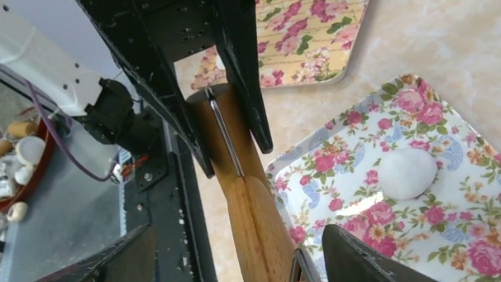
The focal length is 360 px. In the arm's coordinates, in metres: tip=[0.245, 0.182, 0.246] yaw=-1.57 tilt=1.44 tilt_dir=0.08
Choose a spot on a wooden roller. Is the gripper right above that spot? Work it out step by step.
Wooden roller: pixel (261, 236)
Spot straight below the gripper: (242, 235)
Offset right in the image ≈ 0.009 m
Offset up in the image ≈ -0.003 m
Image right, in the arm's axes = (cos(yaw), sin(yaw)) = (cos(-1.57), sin(-1.57)) = (0.001, -1.000)
Image up, in the arm's axes = (-sin(yaw), cos(yaw)) = (1.000, 0.001)
Move = offset right × image right + offset up × image up = 0.009 × (0.001, -1.000) + (-0.003) × (1.000, 0.001) = (-0.003, -0.009) m
Target = tip + move = (0.245, 0.182) + (-0.003, -0.009) = (0.242, 0.173) m
Distance to move = √((-0.003)² + (-0.009)²) = 0.009 m
Lined up (within 0.02 m)? 0.009 < 0.02, so yes
